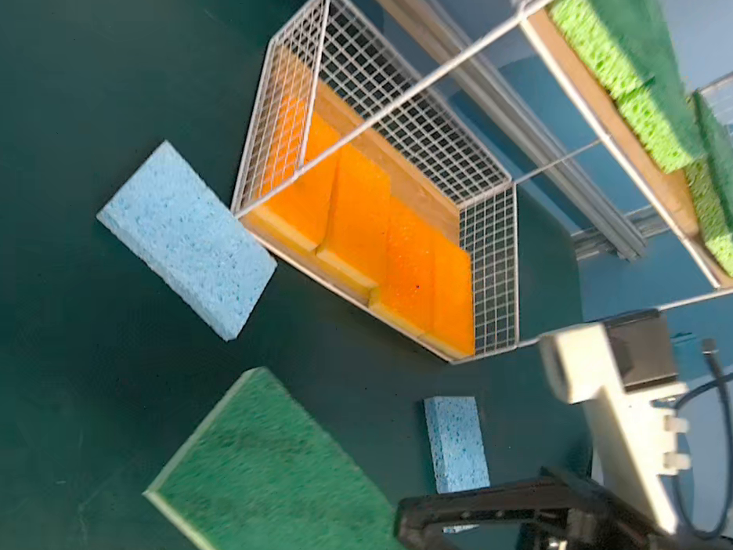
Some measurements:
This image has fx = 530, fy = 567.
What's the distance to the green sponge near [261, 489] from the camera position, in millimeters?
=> 240
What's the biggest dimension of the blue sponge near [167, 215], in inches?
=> 4.5
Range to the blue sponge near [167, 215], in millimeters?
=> 346
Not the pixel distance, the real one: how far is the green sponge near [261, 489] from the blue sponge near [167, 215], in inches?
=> 7.2
